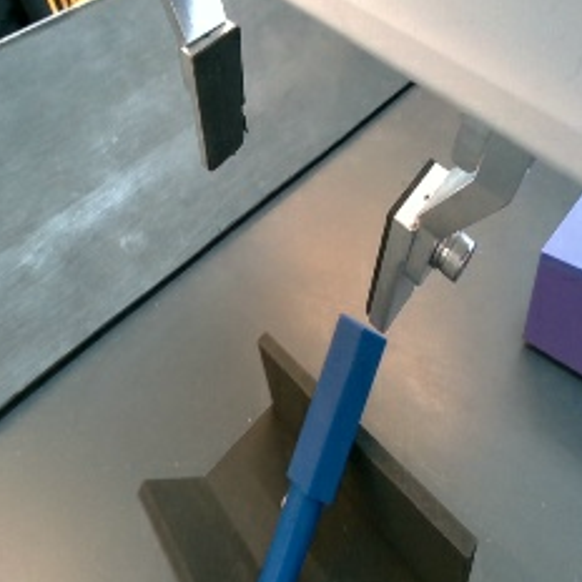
the spot at pixel <199, 462> or the spot at pixel <216, 555> farther away: spot at pixel <199, 462>
depth at the spot at pixel <224, 124> (centimeters): 16.8
direct distance the spot at pixel <174, 578>–the spot at pixel <199, 462> (centimeters): 4.9
the spot at pixel <11, 339> distance to camera (centimeters): 28.2
Euclidean the spot at pixel <216, 555>–the spot at pixel <224, 124> (centimeters): 14.3
range to the spot at pixel <520, 292> (centimeters): 26.2
the spot at pixel <21, 505> camera distance (centimeters): 23.1
